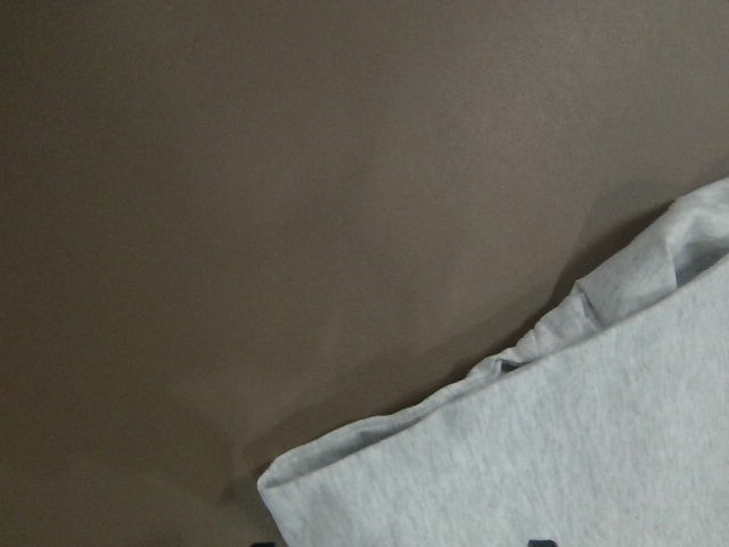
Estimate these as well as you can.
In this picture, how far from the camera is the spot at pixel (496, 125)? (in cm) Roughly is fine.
~20 cm

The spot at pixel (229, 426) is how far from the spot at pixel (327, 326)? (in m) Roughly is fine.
~0.05 m

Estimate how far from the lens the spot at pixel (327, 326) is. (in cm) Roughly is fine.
~18 cm

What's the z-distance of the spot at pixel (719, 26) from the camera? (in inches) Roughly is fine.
~9 in

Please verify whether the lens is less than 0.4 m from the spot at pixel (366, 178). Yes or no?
yes

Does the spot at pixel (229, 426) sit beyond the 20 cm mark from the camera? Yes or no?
no

